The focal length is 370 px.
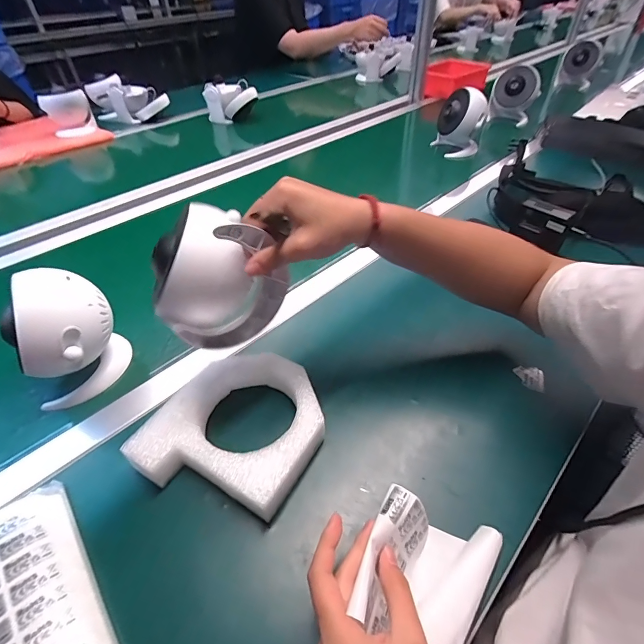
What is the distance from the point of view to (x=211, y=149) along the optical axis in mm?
1259

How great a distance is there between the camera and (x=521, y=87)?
103.5cm

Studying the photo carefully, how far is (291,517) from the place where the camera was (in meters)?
0.33

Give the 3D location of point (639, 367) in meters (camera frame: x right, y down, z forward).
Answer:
(0.224, 0.032, 0.259)

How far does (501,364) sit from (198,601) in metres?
0.39

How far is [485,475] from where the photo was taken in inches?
13.79

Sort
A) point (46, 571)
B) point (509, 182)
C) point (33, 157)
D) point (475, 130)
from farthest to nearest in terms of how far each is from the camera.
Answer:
1. point (33, 157)
2. point (475, 130)
3. point (509, 182)
4. point (46, 571)

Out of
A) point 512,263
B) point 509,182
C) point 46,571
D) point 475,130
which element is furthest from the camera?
point 475,130

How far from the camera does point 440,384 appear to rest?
43.3cm

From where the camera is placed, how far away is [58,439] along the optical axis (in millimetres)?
401

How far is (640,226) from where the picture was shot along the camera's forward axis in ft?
1.96

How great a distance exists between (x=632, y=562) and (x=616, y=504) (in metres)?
0.07

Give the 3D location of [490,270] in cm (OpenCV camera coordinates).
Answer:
(16.7, -5.1, 36.3)

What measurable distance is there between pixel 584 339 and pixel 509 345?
0.15 m

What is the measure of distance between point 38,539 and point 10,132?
1359 millimetres

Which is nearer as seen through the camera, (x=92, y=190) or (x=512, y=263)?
(x=512, y=263)

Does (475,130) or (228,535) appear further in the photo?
(475,130)

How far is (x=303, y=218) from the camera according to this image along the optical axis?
0.31 m

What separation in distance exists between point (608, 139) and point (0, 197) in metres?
1.65

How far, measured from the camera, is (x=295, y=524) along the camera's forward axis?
1.067 feet

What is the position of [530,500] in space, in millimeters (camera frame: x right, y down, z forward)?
(187, 160, 329)

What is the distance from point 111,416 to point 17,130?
1249mm

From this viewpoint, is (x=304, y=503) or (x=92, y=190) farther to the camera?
(x=92, y=190)
